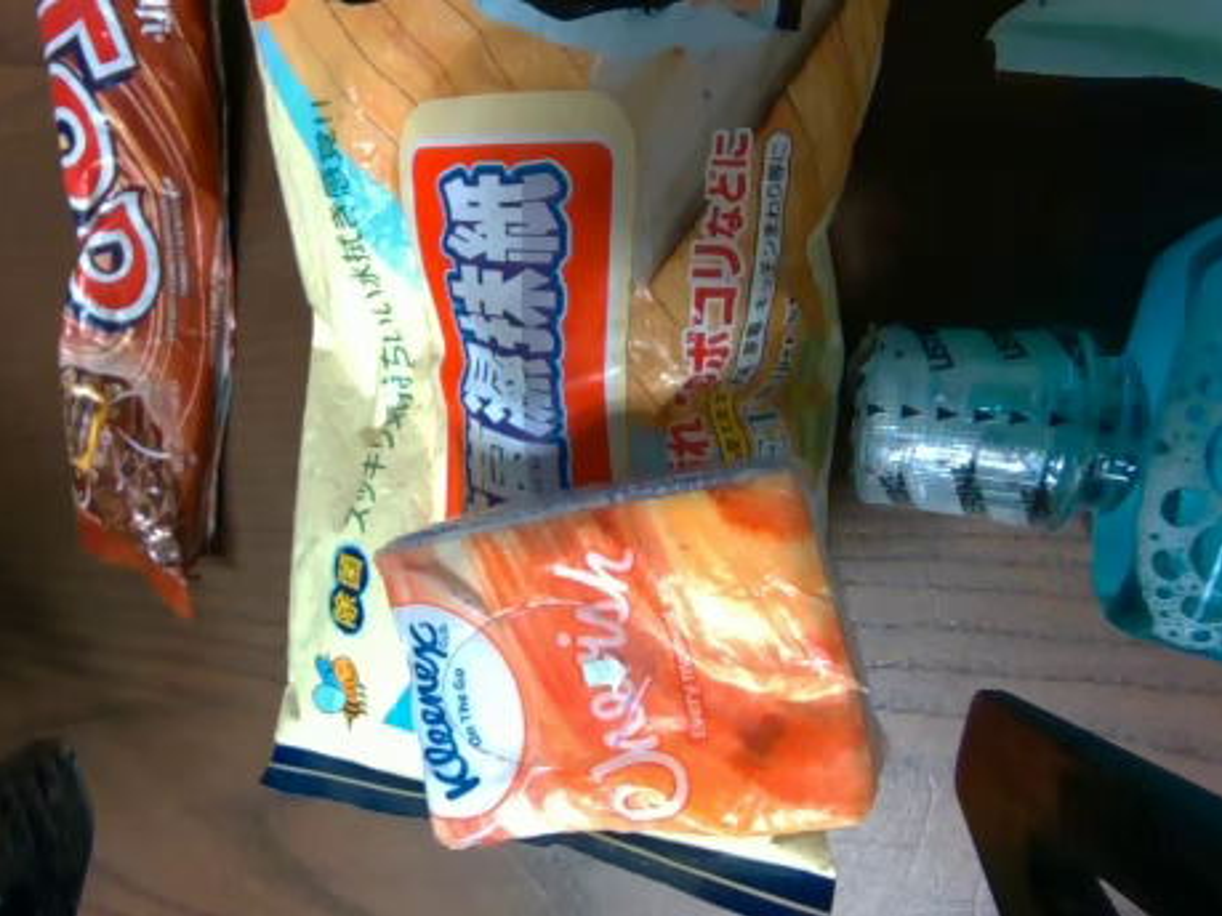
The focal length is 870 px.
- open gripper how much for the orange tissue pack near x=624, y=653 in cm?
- roughly 6.8 centimetres
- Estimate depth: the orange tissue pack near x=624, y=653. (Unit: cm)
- roughly 13.2 centimetres
